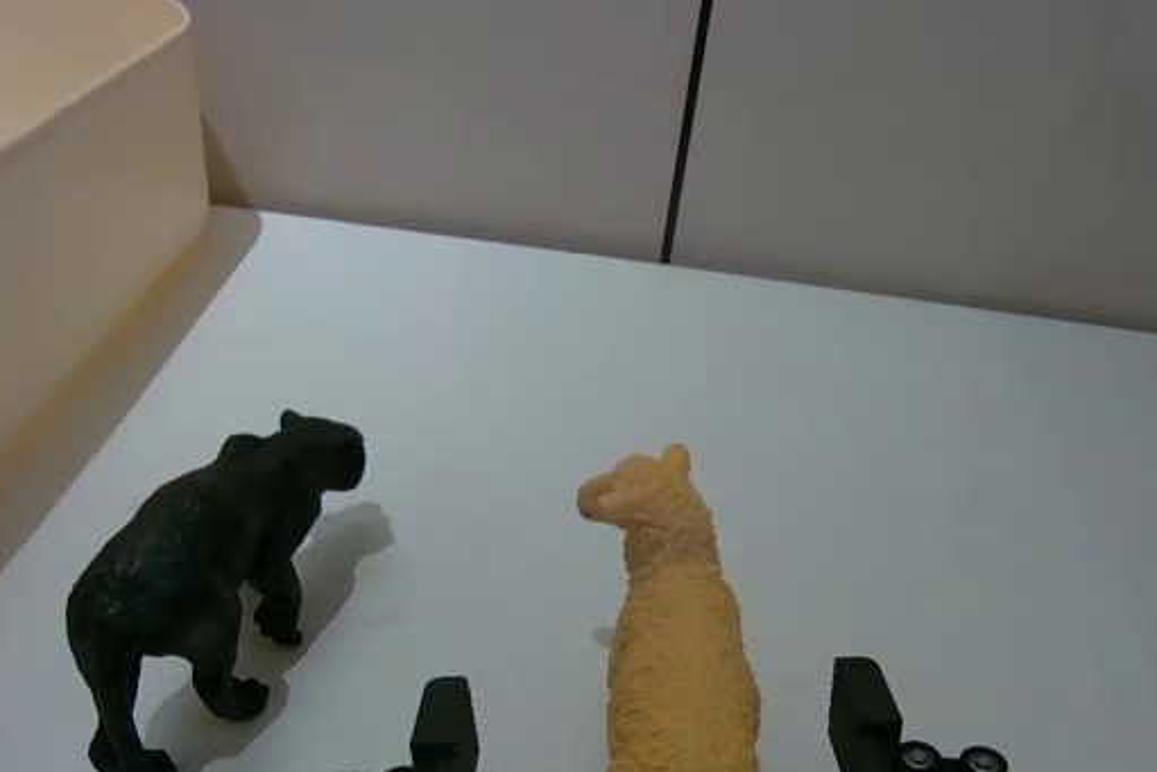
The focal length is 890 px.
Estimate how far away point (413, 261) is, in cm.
37.2
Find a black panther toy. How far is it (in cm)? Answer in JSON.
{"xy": [207, 578], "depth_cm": 17.3}
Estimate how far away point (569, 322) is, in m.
0.359
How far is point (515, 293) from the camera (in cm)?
36.8
